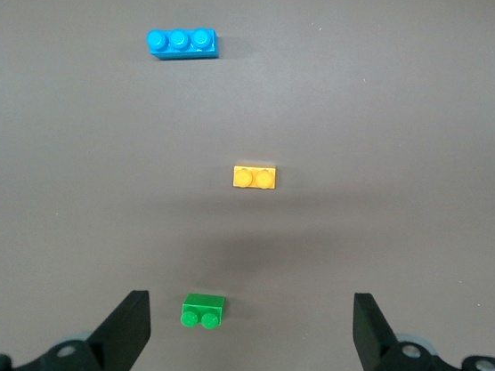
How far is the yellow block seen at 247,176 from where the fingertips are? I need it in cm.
35.8
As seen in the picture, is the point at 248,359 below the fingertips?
yes
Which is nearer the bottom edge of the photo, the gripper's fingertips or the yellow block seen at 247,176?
the gripper's fingertips
